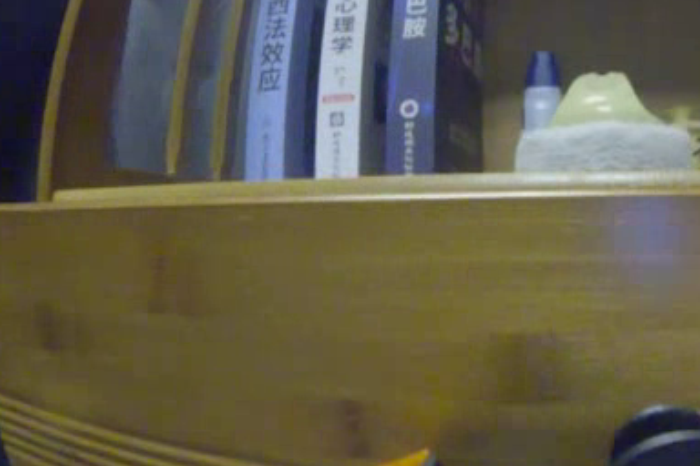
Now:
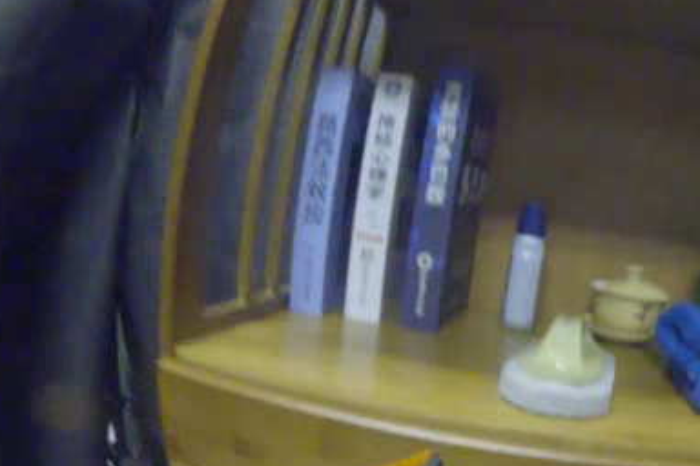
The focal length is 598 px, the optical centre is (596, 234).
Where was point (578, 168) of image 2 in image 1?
[588, 30]
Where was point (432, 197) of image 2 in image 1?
[411, 33]
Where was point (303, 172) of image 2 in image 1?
[255, 36]
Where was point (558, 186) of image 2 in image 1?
[569, 53]
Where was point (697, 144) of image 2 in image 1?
out of view
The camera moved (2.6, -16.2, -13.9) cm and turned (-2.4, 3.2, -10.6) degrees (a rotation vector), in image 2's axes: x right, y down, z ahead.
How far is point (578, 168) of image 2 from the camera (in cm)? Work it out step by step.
In image 1: (588, 30)
Lens distortion: too large to triangulate
Depth by eye ≈ 67.5 cm
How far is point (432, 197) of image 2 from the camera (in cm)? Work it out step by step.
In image 1: (411, 33)
Lens distortion: too large to triangulate
Depth by eye ≈ 50.3 cm
